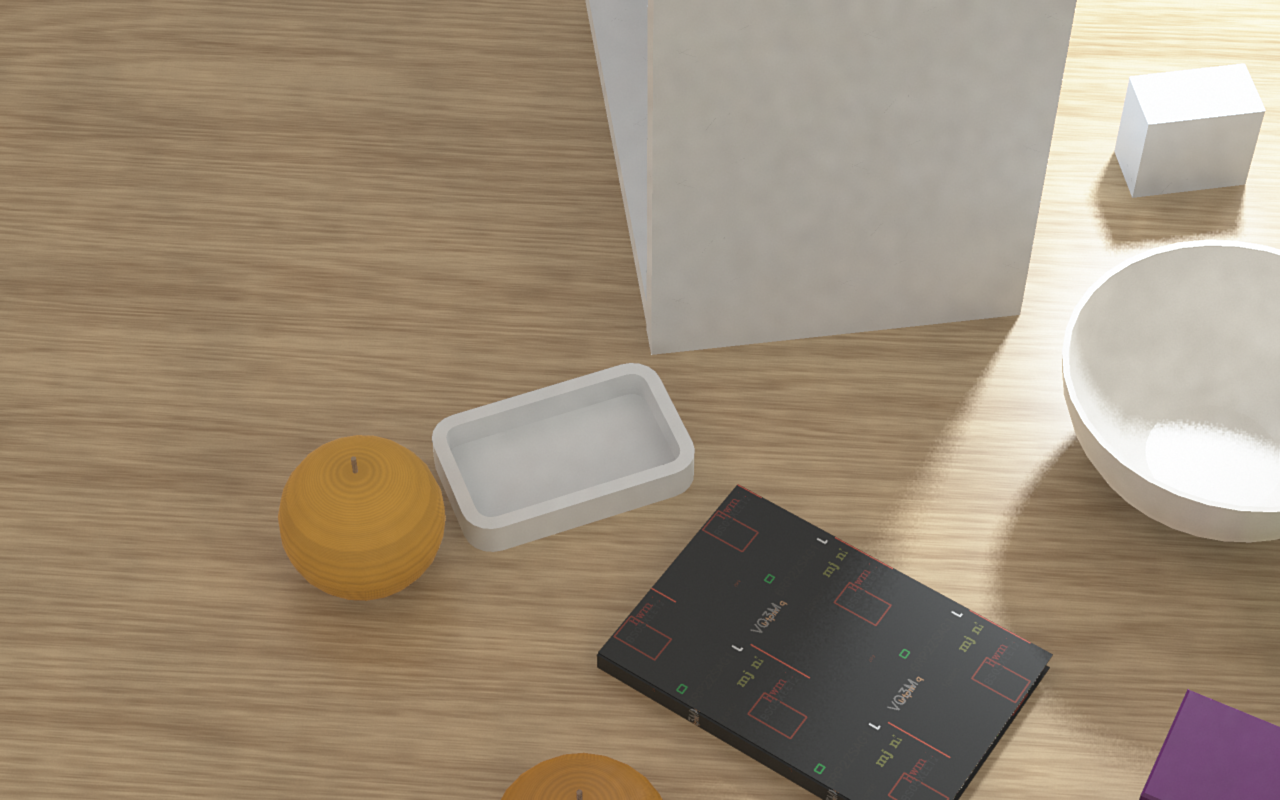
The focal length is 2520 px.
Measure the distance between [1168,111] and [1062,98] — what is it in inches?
3.95

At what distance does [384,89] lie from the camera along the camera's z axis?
1.472 metres

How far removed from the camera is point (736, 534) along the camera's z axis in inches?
49.45

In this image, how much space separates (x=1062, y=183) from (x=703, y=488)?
0.977 ft

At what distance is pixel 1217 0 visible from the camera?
4.986 feet

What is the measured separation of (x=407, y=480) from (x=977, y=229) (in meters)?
0.327

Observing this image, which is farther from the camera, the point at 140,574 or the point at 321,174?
the point at 321,174

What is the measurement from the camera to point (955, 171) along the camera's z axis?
1.267 meters

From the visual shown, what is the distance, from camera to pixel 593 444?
51.31 inches

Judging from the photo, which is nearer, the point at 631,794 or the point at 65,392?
the point at 631,794

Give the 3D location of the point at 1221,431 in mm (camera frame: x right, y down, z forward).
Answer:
(301, 16, 1308)

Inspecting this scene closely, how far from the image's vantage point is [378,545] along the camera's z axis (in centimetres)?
119.5

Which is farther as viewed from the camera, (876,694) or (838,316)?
(838,316)

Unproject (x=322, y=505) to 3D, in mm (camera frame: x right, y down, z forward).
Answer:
(-150, 50, 1196)

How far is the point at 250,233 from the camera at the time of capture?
1400mm

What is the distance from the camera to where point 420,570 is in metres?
1.220

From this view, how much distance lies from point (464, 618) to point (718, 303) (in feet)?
0.716
